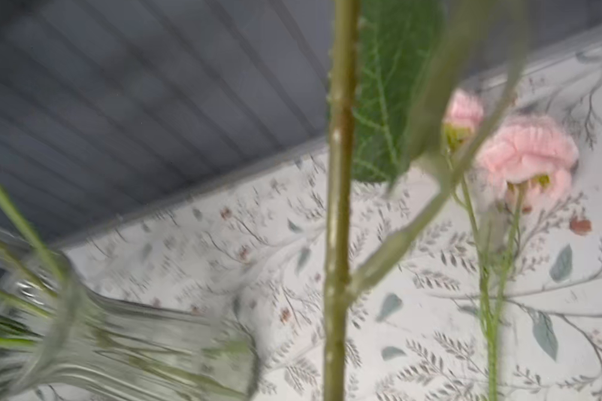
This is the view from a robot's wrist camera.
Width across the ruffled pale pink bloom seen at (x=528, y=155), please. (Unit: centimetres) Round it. 8 cm
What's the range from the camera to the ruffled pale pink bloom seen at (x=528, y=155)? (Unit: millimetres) 326 mm
